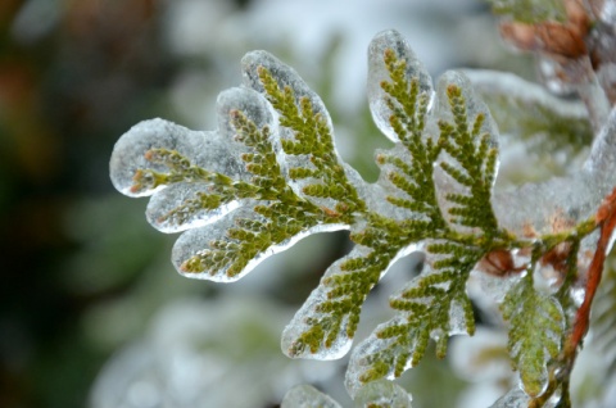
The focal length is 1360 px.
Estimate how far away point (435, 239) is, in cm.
20.5
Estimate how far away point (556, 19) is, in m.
0.24
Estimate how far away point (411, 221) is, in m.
0.20
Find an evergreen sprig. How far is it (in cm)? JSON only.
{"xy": [533, 332], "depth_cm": 19.6}
